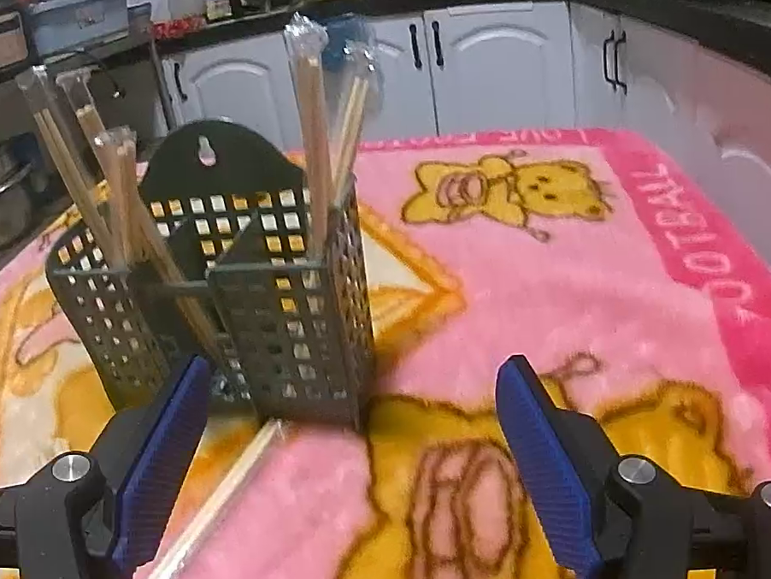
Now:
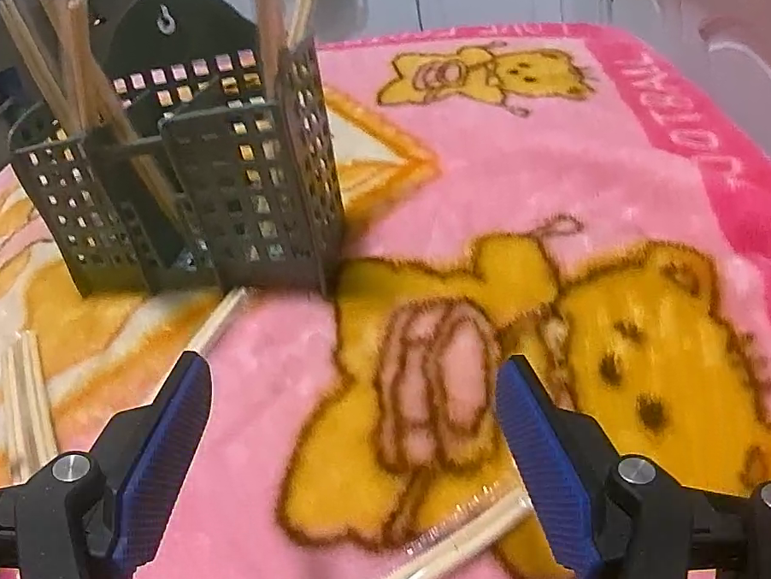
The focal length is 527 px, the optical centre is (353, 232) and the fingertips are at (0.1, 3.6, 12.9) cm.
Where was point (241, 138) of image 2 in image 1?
[285, 292]
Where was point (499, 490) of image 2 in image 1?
out of view
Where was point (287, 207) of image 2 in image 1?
[327, 355]
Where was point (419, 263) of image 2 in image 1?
[447, 404]
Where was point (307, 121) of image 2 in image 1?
[348, 275]
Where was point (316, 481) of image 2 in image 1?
out of view
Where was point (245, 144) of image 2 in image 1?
[288, 297]
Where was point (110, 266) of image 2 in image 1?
[145, 385]
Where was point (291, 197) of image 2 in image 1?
[332, 346]
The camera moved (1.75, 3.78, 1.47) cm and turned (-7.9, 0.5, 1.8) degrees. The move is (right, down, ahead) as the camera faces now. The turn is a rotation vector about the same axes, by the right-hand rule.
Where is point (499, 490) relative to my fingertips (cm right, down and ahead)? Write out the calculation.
Same point in image 1: out of view, so can't triangulate
Depth ~ 16.6 cm
Right of the camera ~ 5.2 cm
Down from the camera ~ 9.2 cm
From the fingertips = (right, down, depth) - fingertips = (5.2, 9.2, 16.6) - (0.1, 3.6, 12.9) = (5.1, 5.6, 3.7) cm
If I closed now, would that point be between the fingertips? no
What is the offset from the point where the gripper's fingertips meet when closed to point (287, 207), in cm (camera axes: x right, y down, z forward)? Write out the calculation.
Same point in image 1: (327, 355)
Lens distortion: small
With the camera's turn undone = (327, 355) rotated by (7.9, -0.5, -1.8) degrees = (326, 281)
Shift in y = 281 - 207 = 74 px
Pixels from centre = 281 - 232 = 49 px
Depth = (focal length * move down - pixels from centre * move ahead) / shift = (527 * 3.78 - 49 * 1.47) / 74 = (1992.06 - 72.03) / 74 = 1920.03 / 74 = 25.9 cm
Right of the camera = (x - centre x) * depth / focal length = (287 - 353) * 25.9 / 527 = -3.2 cm
Down from the camera = (y - centre y) * depth / focal length = (207 - 232) * 25.9 / 527 = -1.2 cm
From the fingertips = (right, down, depth) - fingertips = (-3.2, -1.2, 25.9) - (0.1, 3.6, 12.9) = (-3.3, -4.8, 13.0) cm
If I closed now, would that point be between the fingertips? no
